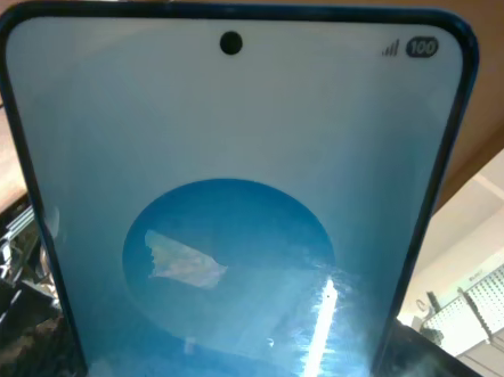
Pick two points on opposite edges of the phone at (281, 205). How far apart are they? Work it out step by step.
Actual span ~ 7.8 cm
Edges: (33, 204), (431, 206)
Span in the image = sqrt((431 - 33)**2 + (206 - 204)**2) = 398 px
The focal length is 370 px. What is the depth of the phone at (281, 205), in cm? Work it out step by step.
Depth = focal length * actual span / span in the image = 370 * 7.8 / 398 = 7.3 cm
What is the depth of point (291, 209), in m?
0.074
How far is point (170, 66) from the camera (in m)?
0.062
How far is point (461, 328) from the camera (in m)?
2.359
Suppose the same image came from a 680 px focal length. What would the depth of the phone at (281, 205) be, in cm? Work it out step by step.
Depth = focal length * actual span / span in the image = 680 * 7.8 / 398 = 13.3 cm
